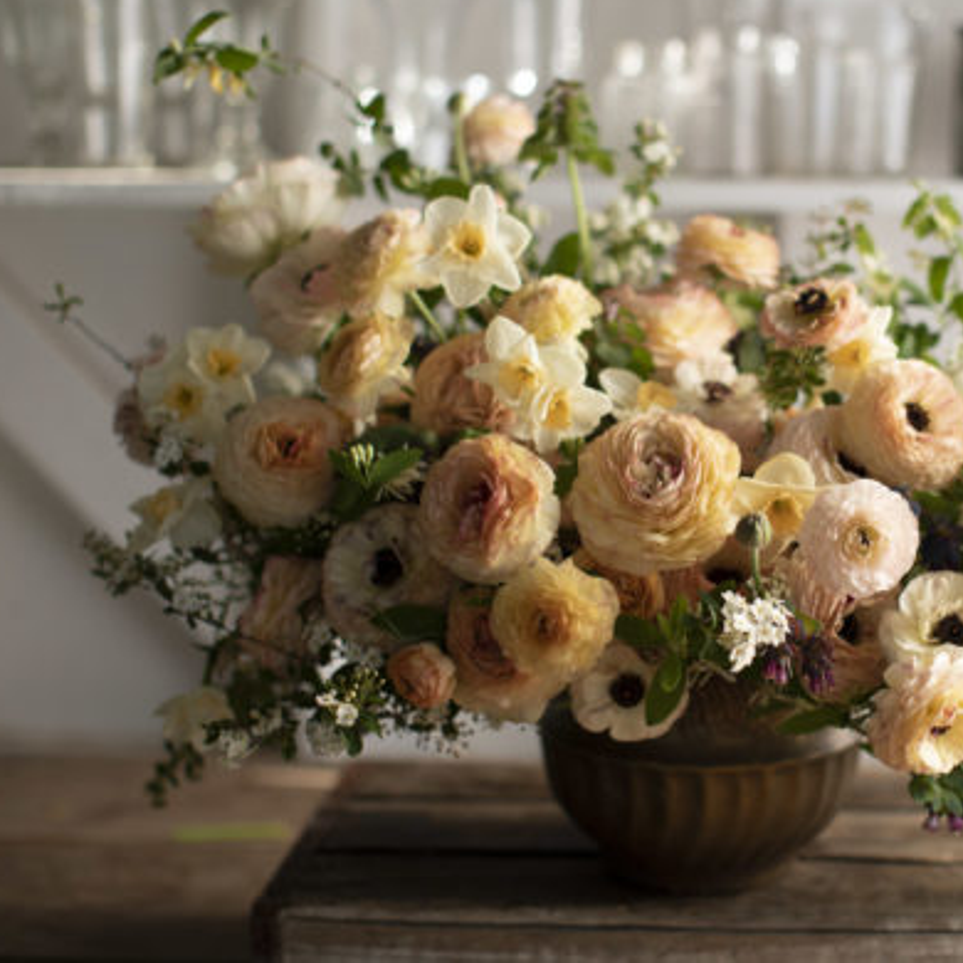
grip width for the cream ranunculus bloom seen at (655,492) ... 0.09 m
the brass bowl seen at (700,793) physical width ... 0.16 m
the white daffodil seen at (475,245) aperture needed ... 0.06 m
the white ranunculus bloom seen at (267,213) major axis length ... 0.09 m
